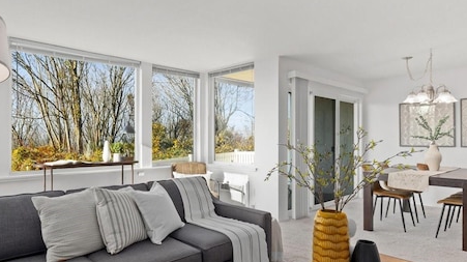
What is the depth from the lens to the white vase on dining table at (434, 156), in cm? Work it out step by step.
Edge pixels: (434, 142), (431, 171)
Physical span across the line of sight ~ 36.4 cm
Span in pixels = sqrt((434 - 431)**2 + (171 - 142)**2) = 29 px
Focal length ~ 330 px
Distance = focal length * physical span / span in pixels = 330 * 36.4 / 29 = 414.2 cm
